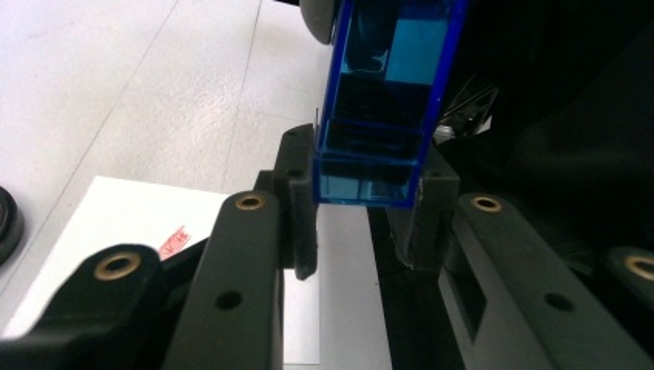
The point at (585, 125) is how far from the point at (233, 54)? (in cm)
Roughly 33.1 cm
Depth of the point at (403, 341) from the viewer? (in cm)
Roughly 20.8 cm
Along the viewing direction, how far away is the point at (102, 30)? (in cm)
Roughly 31.5 cm
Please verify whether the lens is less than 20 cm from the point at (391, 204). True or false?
True
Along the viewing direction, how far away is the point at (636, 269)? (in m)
Roughly 0.063 m
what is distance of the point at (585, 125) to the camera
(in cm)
Roughly 27.4 cm
